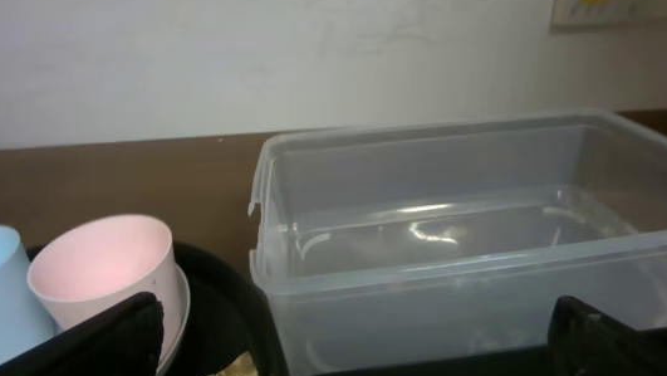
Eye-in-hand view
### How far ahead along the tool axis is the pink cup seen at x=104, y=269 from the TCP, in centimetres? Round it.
14

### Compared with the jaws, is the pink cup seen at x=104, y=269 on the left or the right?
left

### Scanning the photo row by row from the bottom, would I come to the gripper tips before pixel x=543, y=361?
no

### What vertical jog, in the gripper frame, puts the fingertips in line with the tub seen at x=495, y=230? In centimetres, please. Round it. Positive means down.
15

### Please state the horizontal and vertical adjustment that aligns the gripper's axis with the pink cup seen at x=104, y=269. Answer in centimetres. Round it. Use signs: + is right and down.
-16, 10

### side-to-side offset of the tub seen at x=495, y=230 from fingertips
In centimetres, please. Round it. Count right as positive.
14

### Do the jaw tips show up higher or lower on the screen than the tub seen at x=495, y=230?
lower

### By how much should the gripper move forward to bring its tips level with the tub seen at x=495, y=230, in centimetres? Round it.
26

